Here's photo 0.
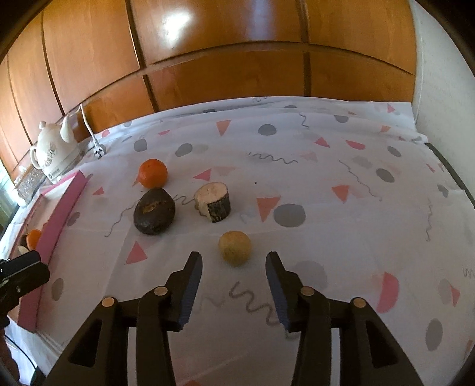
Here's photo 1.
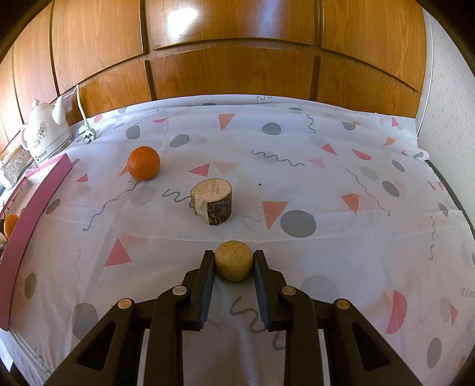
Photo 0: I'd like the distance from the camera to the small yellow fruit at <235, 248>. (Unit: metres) approx. 0.128 metres
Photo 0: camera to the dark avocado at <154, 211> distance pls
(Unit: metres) approx. 0.160 metres
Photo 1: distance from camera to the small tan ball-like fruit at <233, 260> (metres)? approx. 0.104 metres
